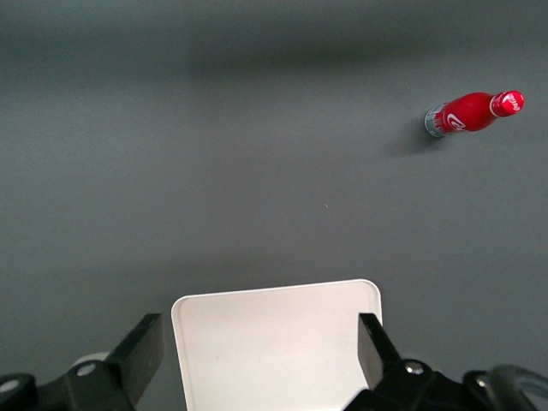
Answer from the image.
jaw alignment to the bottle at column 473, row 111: right by 261 millimeters, up by 140 millimeters
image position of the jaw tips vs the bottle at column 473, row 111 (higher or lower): lower
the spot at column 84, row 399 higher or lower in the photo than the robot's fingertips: lower
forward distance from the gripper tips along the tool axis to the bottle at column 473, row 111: 290 millimeters
